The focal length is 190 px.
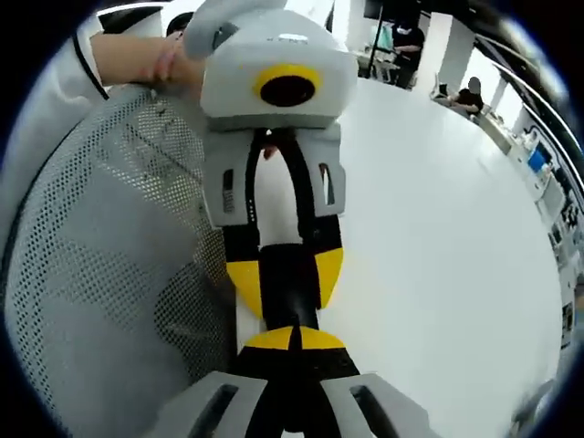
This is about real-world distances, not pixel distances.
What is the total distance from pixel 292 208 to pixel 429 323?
0.18 metres

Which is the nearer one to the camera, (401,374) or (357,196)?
(401,374)

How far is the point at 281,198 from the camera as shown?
20.0cm

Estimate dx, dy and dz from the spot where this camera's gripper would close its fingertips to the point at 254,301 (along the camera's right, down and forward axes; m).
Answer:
(-0.039, -0.006, 0.002)

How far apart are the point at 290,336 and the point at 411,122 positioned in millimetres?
488

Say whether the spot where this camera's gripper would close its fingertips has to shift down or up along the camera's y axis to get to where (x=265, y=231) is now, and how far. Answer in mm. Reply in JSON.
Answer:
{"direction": "up", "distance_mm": 57}

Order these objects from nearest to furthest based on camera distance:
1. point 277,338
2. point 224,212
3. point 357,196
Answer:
point 277,338 < point 224,212 < point 357,196

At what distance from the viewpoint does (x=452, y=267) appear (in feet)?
0.54

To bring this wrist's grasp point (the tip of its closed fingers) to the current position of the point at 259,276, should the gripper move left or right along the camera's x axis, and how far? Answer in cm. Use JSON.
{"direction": "left", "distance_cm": 3.3}

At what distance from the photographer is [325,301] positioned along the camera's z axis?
142mm

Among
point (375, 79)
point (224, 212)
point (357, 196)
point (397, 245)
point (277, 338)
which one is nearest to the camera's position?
point (277, 338)

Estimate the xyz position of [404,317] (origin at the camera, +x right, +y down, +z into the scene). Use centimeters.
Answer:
(10.2, 7.7, 14.2)

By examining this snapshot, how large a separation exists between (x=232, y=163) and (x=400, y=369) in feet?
0.68

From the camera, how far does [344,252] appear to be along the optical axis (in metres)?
0.17

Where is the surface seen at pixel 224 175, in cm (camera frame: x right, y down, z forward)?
(-4.1, -3.4, 10.7)

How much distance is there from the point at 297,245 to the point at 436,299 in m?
0.15

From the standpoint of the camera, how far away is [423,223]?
0.636 ft

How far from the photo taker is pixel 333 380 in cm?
5.1

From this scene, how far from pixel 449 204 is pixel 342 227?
18.7 centimetres

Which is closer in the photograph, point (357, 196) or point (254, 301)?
point (254, 301)

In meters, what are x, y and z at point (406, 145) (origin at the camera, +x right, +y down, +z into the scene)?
(0.203, -0.156, 0.276)

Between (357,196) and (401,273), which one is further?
(357,196)

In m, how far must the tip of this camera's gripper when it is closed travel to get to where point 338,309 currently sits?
0.03

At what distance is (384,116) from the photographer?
331mm

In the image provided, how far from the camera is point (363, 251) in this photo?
0.569 feet

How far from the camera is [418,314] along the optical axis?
14.2cm

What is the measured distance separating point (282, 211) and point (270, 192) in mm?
29
